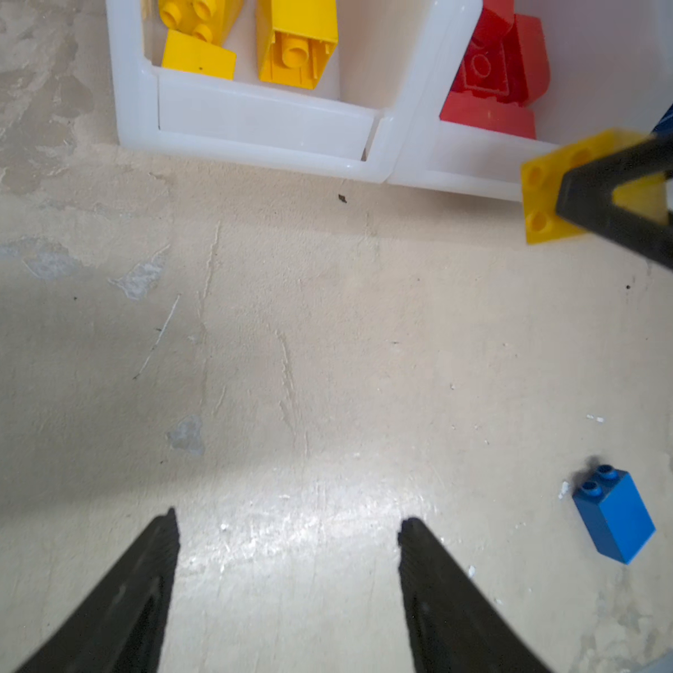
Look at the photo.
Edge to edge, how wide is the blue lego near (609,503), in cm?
4 cm.
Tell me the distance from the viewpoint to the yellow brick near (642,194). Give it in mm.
130 mm.
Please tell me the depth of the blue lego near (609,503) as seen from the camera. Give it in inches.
8 in.
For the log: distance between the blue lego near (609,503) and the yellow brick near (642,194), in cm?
17 cm.
